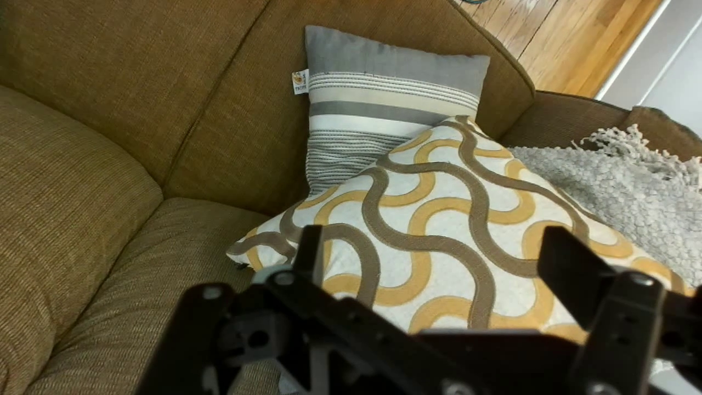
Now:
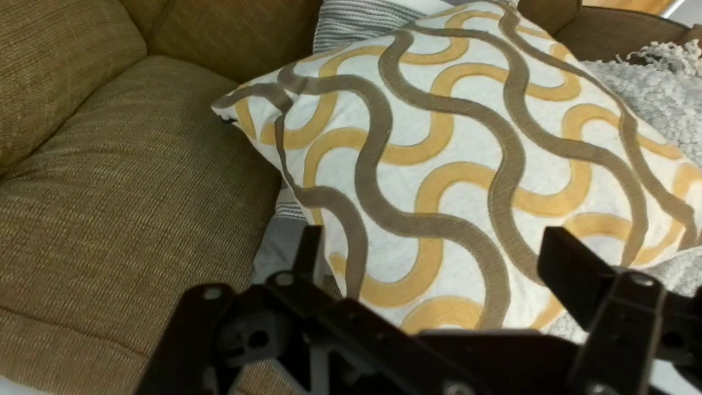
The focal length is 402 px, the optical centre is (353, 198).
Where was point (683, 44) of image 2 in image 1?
[625, 128]
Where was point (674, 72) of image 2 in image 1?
[622, 157]
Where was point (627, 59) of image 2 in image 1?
[581, 144]
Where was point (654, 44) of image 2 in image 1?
[600, 130]
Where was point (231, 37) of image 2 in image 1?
[234, 172]
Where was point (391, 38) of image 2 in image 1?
[370, 180]
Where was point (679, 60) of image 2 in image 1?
[623, 146]
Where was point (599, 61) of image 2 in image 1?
[557, 148]
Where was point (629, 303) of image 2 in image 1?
on the gripper
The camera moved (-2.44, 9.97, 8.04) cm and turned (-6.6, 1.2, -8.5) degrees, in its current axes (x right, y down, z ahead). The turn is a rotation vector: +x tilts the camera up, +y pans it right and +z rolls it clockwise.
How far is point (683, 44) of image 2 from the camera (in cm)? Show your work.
Match in image 1: (625, 128)
Lens distortion: small
Corrected for the turn = (625, 128) rotated by (6.6, -1.2, 8.5) degrees = (629, 122)
Disparity in y = 122 - 44 = 78 px
Pixels from centre = 122 - 198 = -76 px
Depth = (focal length * move down - pixels from centre * move ahead) / disparity = (402 * 9.97 - (-76) * 8.04) / 78 = (4007.94 - (-611.04)) / 78 = 4618.98 / 78 = 59.2 cm
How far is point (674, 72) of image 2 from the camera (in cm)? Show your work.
Match in image 1: (622, 157)
Lens distortion: small
Corrected for the turn = (622, 157) rotated by (6.6, -1.2, 8.5) degrees = (620, 150)
Disparity in y = 150 - 72 = 78 px
Pixels from centre = 150 - 198 = -48 px
Depth = (focal length * move down - pixels from centre * move ahead) / disparity = (402 * 9.97 - (-48) * 8.04) / 78 = (4007.94 - (-385.92)) / 78 = 4393.86 / 78 = 56.3 cm
